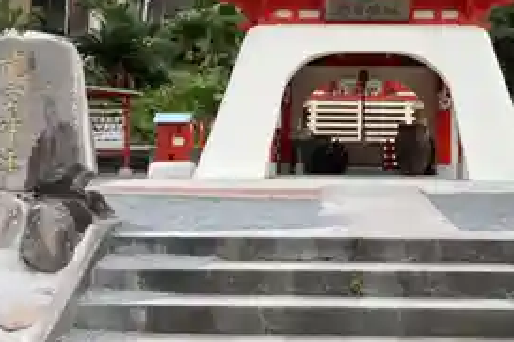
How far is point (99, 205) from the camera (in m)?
6.94
